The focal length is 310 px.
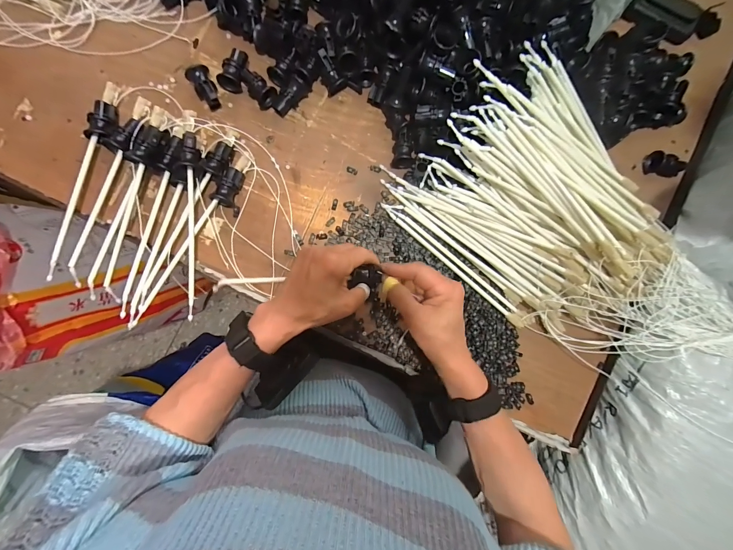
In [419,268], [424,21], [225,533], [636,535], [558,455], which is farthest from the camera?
[558,455]

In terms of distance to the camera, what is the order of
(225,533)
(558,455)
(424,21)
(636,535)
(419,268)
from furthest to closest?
(558,455), (636,535), (424,21), (419,268), (225,533)

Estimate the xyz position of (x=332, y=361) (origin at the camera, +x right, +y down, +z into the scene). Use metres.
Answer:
(-0.046, 0.114, 0.412)

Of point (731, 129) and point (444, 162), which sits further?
point (731, 129)

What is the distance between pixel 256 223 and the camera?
40.6 centimetres

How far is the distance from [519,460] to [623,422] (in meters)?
0.22

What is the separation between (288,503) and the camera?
0.19 m

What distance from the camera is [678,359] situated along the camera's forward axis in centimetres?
38.0

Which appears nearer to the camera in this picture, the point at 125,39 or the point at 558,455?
the point at 125,39

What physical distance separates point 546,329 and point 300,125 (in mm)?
432

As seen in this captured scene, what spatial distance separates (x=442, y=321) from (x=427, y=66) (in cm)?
29.5

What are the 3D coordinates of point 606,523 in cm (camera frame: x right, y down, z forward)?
(32.2, 33.4, 41.9)

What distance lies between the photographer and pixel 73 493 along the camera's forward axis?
0.22 m

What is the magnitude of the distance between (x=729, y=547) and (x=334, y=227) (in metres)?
0.60

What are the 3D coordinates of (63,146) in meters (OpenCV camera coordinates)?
(-0.367, -0.156, 0.378)

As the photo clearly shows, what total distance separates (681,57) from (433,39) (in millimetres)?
357

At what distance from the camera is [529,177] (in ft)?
1.23

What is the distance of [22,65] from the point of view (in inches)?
15.33

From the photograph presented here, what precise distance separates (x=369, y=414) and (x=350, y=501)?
0.17m

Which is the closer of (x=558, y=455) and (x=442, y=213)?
(x=442, y=213)

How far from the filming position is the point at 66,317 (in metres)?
0.58

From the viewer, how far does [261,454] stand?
0.735ft

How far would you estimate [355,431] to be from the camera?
28.6 centimetres
